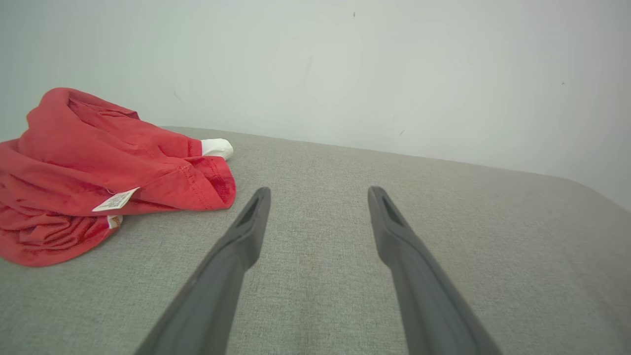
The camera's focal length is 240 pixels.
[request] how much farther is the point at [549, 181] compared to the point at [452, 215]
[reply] 19.8 centimetres
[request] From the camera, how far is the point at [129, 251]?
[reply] 22.1 centimetres
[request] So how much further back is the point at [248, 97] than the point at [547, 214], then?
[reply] 22.7 centimetres
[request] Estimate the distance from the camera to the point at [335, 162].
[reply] 40.8 centimetres
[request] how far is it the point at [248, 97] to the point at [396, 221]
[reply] 59.9 centimetres
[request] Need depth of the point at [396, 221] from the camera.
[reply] 9.5 centimetres
